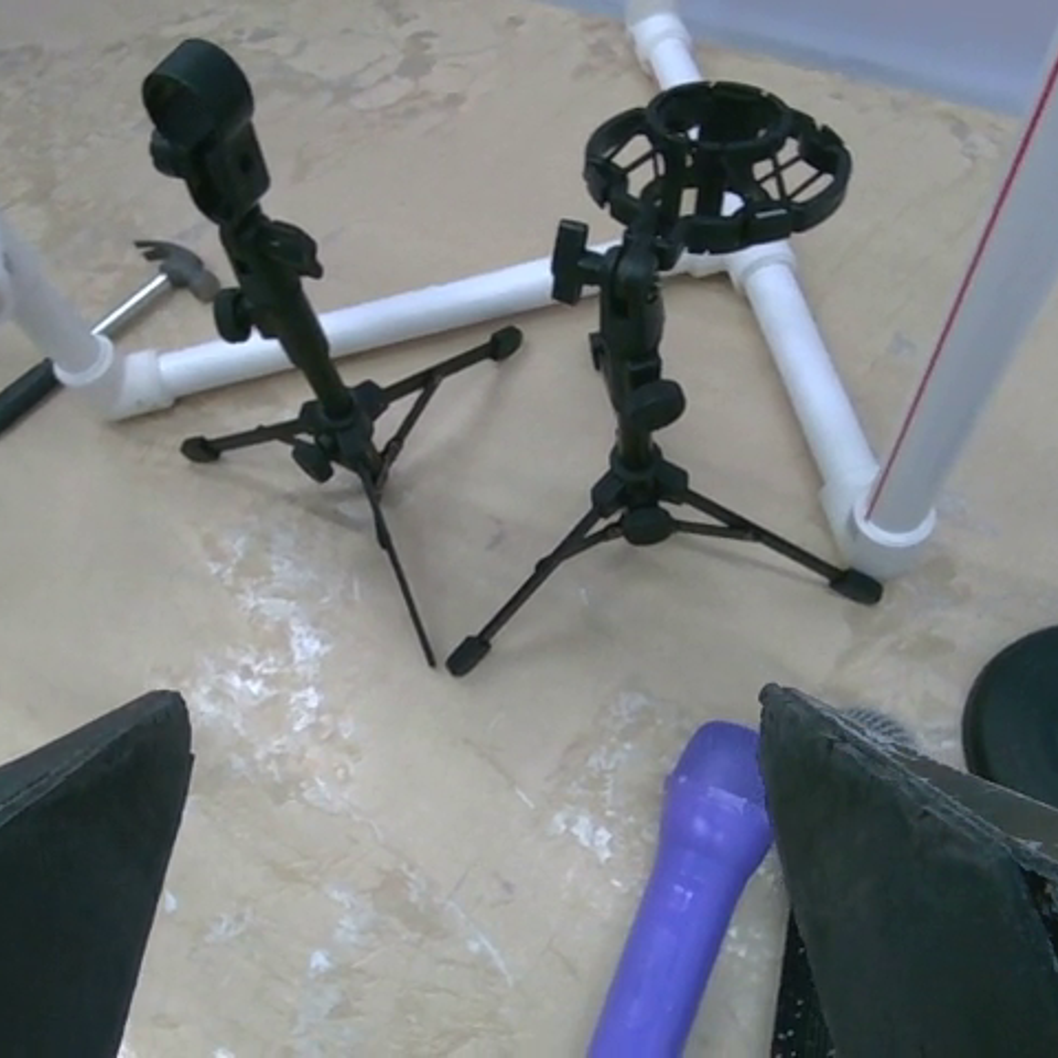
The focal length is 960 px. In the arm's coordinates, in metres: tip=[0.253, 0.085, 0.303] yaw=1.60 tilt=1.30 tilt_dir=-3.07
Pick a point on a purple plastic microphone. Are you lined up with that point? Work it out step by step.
Purple plastic microphone: pixel (715, 821)
Where the gripper would land if lowered straight down: (583, 919)
Offset right in the picture ≈ 0.055 m
Offset up in the picture ≈ 0.030 m
Picture right, in the arm's axes = (cos(yaw), sin(yaw)) = (cos(1.60), sin(1.60)) = (-0.029, 1.000)
Picture up, in the arm's axes = (-sin(yaw), cos(yaw)) = (-1.000, -0.029)
Move = offset right × picture right + offset up × picture up = 0.055 × (-0.029, 1.000) + 0.030 × (-1.000, -0.029) = (-0.032, 0.054) m
New position = tip + move = (0.253, 0.085) + (-0.032, 0.054) = (0.221, 0.139) m
Length of the move = √((-0.032)² + 0.054²) = 0.063 m
Lined up (within 0.02 m)? 0.063 ≥ 0.02, so no
